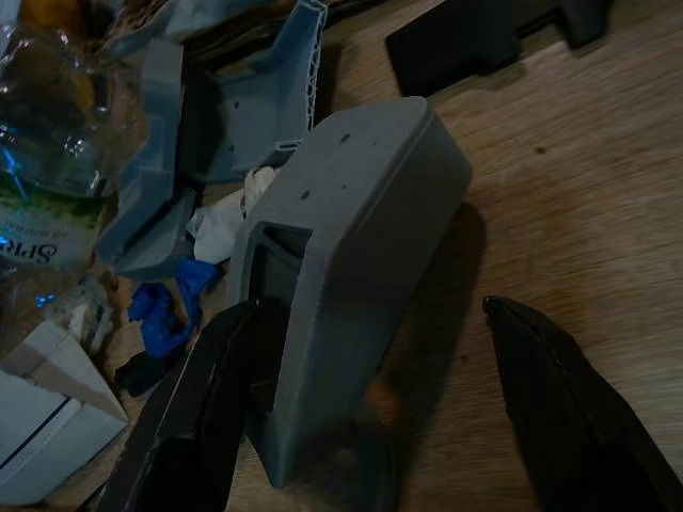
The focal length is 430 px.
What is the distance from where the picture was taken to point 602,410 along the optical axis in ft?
0.225

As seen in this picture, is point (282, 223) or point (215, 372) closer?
point (215, 372)

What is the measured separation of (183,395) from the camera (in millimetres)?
72

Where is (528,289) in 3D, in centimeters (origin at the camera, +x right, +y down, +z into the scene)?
(5.2, 1.1, 12.1)

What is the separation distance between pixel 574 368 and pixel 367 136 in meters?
0.074

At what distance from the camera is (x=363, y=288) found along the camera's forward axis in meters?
0.095

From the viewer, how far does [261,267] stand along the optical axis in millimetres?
126

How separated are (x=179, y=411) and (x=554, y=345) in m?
0.066

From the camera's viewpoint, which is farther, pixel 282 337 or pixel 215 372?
pixel 282 337

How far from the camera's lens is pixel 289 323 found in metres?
0.095

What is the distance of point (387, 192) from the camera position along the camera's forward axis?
0.310 feet

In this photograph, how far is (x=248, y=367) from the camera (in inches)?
3.70

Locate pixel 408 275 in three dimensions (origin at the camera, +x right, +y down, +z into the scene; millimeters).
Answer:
(16, 7, 107)

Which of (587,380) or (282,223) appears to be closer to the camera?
(587,380)

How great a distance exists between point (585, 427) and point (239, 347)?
0.063 meters

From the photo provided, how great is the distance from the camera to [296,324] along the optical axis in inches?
3.64

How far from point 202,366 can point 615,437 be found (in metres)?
0.068

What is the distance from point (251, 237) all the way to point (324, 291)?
0.047 metres

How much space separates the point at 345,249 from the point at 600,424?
0.052 m

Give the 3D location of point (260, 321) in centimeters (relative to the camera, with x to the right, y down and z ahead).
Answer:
(-2.0, 1.8, 10.7)

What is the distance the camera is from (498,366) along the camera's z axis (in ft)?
0.324
